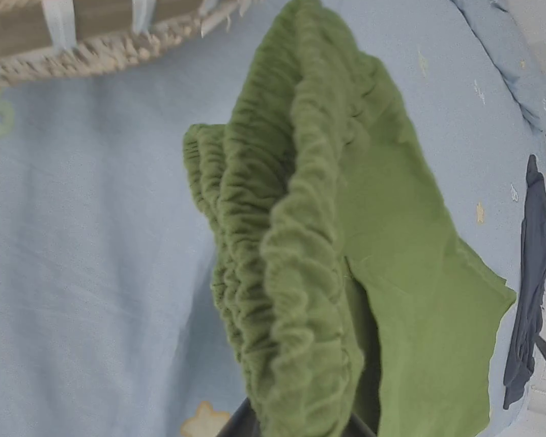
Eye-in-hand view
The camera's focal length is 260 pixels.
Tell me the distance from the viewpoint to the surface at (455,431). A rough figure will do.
24 centimetres.
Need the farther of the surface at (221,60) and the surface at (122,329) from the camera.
The surface at (221,60).
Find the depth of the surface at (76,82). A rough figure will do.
12 centimetres.
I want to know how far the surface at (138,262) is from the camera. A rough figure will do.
13 centimetres.
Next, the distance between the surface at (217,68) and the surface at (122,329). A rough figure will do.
16 centimetres.
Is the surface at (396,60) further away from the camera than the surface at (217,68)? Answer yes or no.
Yes.
